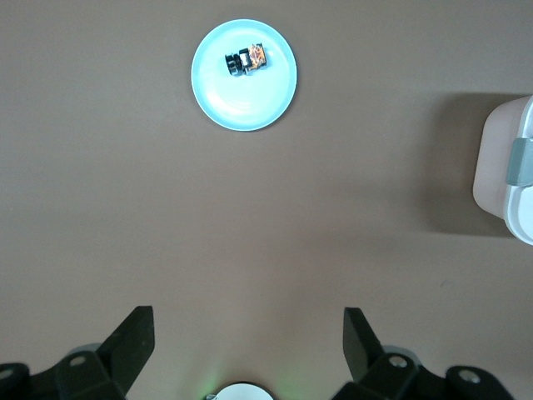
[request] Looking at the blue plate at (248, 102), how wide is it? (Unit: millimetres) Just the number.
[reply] 184
